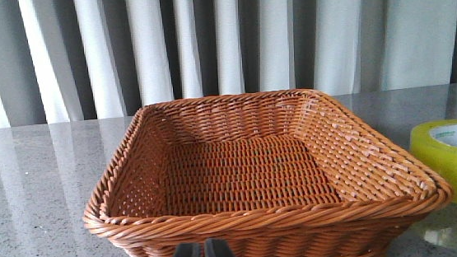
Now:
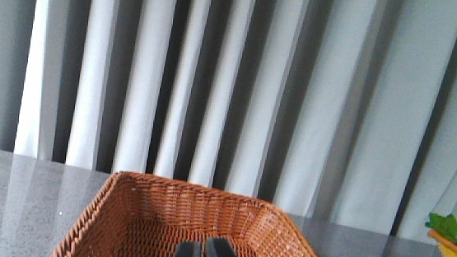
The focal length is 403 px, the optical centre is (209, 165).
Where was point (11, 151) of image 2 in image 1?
[44, 122]
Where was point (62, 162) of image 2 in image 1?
[95, 118]
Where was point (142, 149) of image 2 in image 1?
[163, 80]
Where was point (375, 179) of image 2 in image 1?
[419, 28]
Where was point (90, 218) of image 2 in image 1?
[123, 156]
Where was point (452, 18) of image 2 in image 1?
out of view
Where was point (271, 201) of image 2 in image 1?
[311, 90]
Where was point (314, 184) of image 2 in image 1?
[352, 56]
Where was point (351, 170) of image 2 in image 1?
[390, 27]
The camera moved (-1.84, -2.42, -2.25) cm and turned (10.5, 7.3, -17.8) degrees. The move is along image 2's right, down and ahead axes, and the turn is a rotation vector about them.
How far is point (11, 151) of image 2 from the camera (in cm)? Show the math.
Same point in image 1: (44, 122)
Lens distortion: small
Without the rotation = (44, 122) rotated by (-10.5, -7.3, 17.8) degrees = (-5, 136)
Parallax in x = -5 − 11 = -16 px
Pixels from centre = -5 − 209 = -214 px
Depth = (focal length × move right − pixels from centre × move ahead) / parallax = (403 × (-1.84) − (-214) × (-2.25)) / (-16) = (-741.52 − 481.5) / (-16) = -1223.02 / (-16) = 76.4 cm
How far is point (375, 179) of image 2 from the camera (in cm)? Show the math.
Same point in image 1: (419, 28)
Lens distortion: small
Without the rotation = (419, 28) rotated by (-10.5, -7.3, 17.8) degrees = (371, 167)
Parallax in y = 167 − 179 = -12 px
Pixels from centre = 167 − 165 = 2 px
Depth = (focal length × move down − pixels from centre × move ahead) / parallax = (403 × (-2.42) − 2 × (-2.25)) / (-12) = (-975.26 − (-4.5)) / (-12) = -970.76 / (-12) = 80.9 cm
